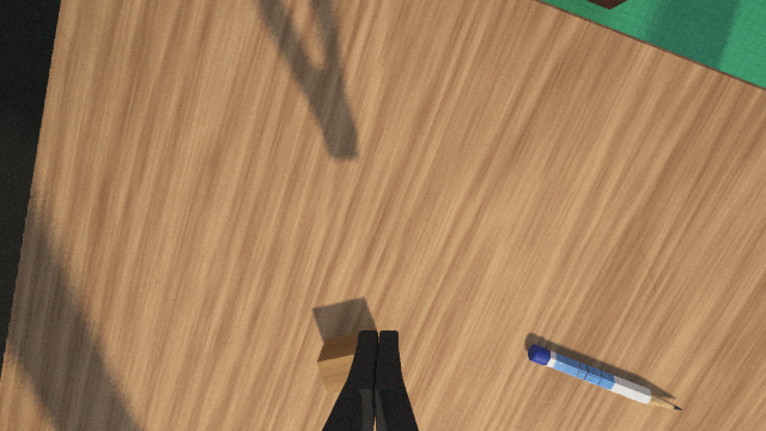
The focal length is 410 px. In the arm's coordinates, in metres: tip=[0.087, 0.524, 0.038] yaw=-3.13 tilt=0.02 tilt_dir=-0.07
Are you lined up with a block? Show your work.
Block: pixel (336, 360)
Where the gripper would land: (388, 271)
Error right in the image ≈ -0.032 m
Error up in the image ≈ -0.047 m
Image right, in the arm's axes = (cos(yaw), sin(yaw)) = (cos(-3.13), sin(-3.13)) = (-1.000, -0.012)
Image up, in the arm's axes = (-sin(yaw), cos(yaw)) = (0.012, -1.000)
Move = error right * image right + error up * image up = -0.032 * (-1.000, -0.012) + (-0.047) * (0.012, -1.000) = (0.031, 0.047) m
Target = tip + move = (0.087, 0.524) + (0.031, 0.047) = (0.118, 0.571) m
Length of the move = sqrt(0.031^2 + 0.047^2) = 0.056 m
Lined up (within 0.02 m)? 0.056 >= 0.02, so no
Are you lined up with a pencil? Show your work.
Pencil: pixel (596, 376)
Where the gripper would land: (388, 271)
Error right in the image ≈ 0.131 m
Error up in the image ≈ -0.068 m
Image right, in the arm's axes = (cos(yaw), sin(yaw)) = (cos(-3.13), sin(-3.13)) = (-1.000, -0.012)
Image up, in the arm's axes = (-sin(yaw), cos(yaw)) = (0.012, -1.000)
Move = error right * image right + error up * image up = 0.131 * (-1.000, -0.012) + (-0.068) * (0.012, -1.000) = (-0.132, 0.066) m
Target = tip + move = (0.087, 0.524) + (-0.132, 0.066) = (-0.045, 0.590) m
Length of the move = sqrt((-0.132)^2 + 0.066^2) = 0.148 m
Lined up (within 0.02 m)? 0.148 >= 0.02, so no
